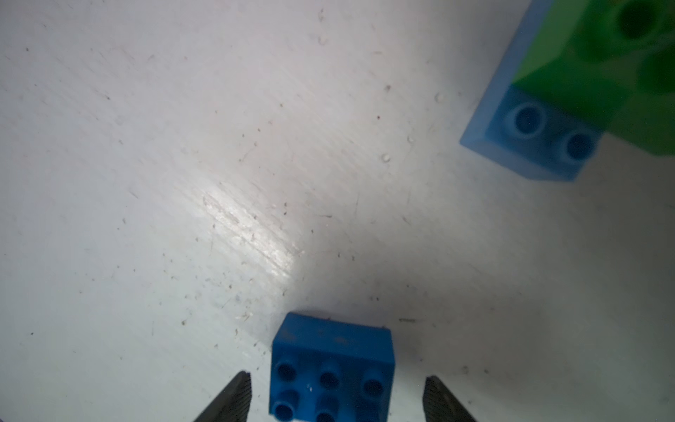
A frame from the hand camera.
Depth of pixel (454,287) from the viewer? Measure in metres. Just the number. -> 0.102
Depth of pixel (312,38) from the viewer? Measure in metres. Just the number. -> 0.092
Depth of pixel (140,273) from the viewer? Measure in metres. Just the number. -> 0.113
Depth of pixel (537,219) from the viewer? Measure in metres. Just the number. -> 0.095
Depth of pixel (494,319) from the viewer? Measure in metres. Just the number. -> 0.102
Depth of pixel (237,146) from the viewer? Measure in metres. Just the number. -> 0.101
